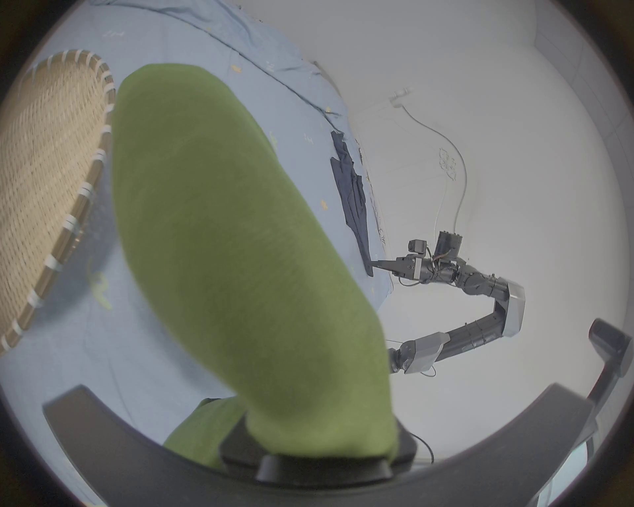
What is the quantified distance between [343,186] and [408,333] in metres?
1.02

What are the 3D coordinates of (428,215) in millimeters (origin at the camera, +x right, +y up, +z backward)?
(681, 237, -919)

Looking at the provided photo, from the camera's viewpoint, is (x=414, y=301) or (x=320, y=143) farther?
(x=414, y=301)

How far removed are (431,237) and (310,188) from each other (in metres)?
0.85

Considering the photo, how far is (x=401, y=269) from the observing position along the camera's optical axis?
33.2 centimetres

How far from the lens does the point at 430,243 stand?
921mm

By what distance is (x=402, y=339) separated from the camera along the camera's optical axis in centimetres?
102.7

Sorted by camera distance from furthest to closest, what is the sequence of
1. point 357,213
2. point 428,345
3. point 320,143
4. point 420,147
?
point 420,147
point 357,213
point 320,143
point 428,345

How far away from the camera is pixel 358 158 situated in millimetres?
1029

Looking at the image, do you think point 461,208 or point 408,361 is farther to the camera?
point 461,208

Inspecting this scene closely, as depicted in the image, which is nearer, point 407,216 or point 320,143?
point 320,143

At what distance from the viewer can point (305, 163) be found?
1.514 feet

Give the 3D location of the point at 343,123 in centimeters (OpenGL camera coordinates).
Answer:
(14.5, 71.1, -78.6)

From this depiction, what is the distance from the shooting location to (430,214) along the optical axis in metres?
0.91

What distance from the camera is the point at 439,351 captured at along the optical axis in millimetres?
358

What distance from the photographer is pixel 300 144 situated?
0.46m

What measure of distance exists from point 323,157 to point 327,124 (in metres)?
0.30

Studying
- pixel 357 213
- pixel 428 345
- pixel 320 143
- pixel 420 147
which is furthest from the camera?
pixel 420 147

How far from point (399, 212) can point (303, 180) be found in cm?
81.7

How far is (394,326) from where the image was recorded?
3.456 feet

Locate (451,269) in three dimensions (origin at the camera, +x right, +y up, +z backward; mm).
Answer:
(305, -35, -323)

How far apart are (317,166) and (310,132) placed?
0.15m

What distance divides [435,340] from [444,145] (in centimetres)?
113.5
